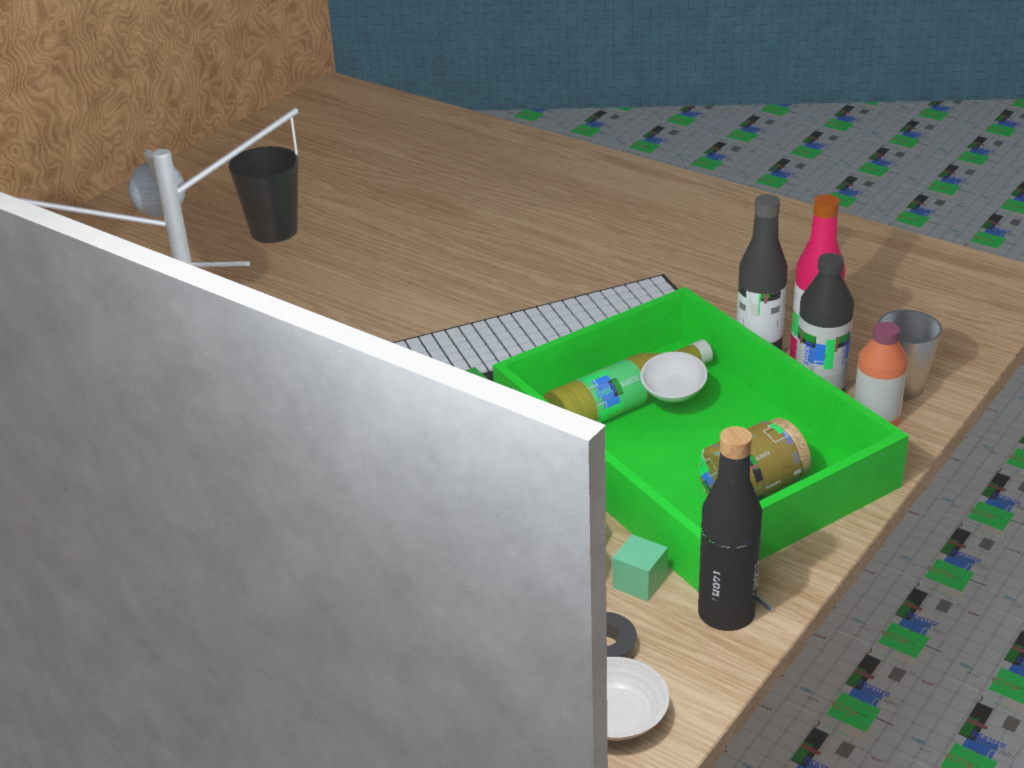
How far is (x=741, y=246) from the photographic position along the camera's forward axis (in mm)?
2198

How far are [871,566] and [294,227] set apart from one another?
1281 millimetres

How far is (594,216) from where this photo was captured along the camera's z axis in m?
2.290

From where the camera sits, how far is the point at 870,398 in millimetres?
1798

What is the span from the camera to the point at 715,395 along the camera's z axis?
1.894 m

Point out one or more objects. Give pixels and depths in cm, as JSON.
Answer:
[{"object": "cube", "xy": [639, 567], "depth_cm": 158.1}]

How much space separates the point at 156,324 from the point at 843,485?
0.803 meters

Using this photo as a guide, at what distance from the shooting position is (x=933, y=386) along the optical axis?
1.895 m

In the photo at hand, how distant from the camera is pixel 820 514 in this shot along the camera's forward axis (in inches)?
65.72

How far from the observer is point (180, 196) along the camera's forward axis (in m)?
1.773

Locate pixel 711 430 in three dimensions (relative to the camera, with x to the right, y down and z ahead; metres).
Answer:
(0.243, 0.057, 1.835)

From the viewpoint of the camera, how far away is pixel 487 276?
215.9 cm

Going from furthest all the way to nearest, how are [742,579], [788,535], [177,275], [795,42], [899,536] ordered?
[795,42]
[899,536]
[788,535]
[742,579]
[177,275]

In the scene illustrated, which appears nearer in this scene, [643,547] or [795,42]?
[643,547]

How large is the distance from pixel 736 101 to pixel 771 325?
2.330 m

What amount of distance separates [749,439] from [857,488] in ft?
0.970

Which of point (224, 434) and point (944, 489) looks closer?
point (224, 434)

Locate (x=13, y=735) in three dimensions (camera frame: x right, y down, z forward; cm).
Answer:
(-63.8, 45.0, 192.8)
